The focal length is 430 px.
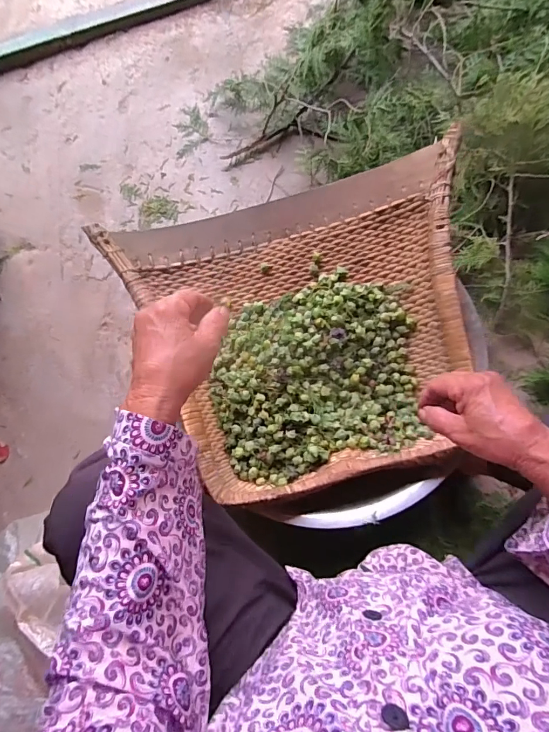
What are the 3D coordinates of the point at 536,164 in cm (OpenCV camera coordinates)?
(41.5, -31.9, 68.2)

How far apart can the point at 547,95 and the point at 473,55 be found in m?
0.186

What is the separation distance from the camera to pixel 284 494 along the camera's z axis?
560 mm

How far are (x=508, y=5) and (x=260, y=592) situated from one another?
105.7 cm

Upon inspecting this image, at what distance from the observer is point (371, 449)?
602mm

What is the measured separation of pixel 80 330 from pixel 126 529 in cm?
63.1

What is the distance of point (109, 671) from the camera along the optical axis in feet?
0.862

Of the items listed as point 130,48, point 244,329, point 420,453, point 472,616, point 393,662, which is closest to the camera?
point 393,662

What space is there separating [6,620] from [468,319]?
2.586ft

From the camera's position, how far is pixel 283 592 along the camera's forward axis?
420 mm

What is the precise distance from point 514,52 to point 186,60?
0.648 meters

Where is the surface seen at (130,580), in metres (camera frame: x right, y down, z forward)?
(-0.098, 0.147, 0.294)

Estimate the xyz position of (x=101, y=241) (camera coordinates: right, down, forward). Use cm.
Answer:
(-24.0, -17.2, 59.6)

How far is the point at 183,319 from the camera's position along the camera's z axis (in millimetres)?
354

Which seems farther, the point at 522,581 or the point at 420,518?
the point at 420,518

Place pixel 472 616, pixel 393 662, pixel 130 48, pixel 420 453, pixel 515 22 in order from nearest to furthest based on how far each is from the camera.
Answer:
pixel 393 662
pixel 472 616
pixel 420 453
pixel 515 22
pixel 130 48

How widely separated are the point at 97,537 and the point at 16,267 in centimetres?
74.8

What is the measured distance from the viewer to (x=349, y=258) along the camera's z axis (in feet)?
2.177

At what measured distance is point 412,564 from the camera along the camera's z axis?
1.494ft

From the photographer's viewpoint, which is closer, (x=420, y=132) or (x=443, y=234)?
(x=443, y=234)

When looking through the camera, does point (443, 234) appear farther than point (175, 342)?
Yes

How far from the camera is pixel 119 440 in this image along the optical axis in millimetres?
320

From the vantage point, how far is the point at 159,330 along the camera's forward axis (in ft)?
1.126
